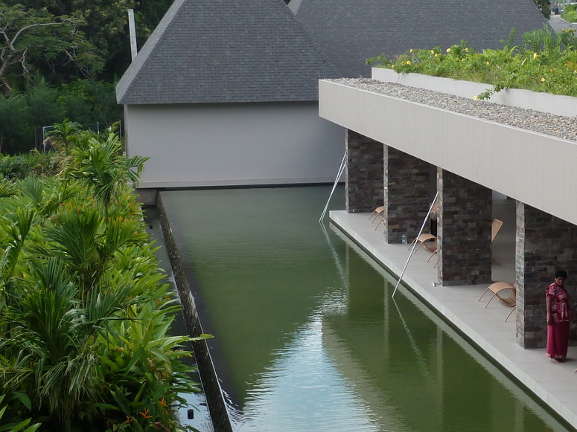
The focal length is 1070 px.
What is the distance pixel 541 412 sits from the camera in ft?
41.6

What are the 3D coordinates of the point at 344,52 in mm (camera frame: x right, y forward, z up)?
(1920, 36753, 5636)

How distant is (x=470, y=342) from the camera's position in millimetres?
15735

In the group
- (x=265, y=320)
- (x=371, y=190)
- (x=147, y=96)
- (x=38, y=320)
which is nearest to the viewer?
(x=38, y=320)

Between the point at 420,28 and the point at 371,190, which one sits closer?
the point at 371,190

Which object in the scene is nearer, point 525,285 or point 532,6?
point 525,285

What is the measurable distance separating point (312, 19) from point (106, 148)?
727 inches

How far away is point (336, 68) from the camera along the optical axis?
34834 millimetres

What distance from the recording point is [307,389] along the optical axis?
13951mm

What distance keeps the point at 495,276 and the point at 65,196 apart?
764cm

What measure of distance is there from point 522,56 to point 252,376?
966cm

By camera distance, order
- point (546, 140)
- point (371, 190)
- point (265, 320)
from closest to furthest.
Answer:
point (546, 140) < point (265, 320) < point (371, 190)

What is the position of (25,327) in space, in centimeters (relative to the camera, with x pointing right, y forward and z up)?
(-239, 1009, -102)

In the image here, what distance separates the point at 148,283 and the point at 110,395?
2.79 m

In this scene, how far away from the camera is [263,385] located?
14220 mm

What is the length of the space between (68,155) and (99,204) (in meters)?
10.8

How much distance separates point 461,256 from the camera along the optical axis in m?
18.5

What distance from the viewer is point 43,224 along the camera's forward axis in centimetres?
1335

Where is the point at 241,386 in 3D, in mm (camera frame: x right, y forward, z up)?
(-603, 14213, -2225)

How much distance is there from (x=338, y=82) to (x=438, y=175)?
8926mm

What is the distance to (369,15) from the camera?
37476 mm

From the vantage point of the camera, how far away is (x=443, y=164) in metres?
17.5

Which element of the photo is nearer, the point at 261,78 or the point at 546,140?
the point at 546,140
